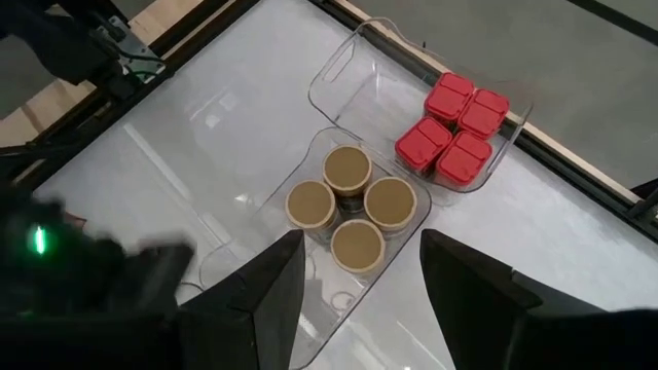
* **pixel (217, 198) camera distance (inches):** 21
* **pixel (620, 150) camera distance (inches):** 53
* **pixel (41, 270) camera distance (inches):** 8
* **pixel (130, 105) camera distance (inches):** 24
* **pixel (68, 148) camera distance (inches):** 23
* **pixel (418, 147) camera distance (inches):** 17
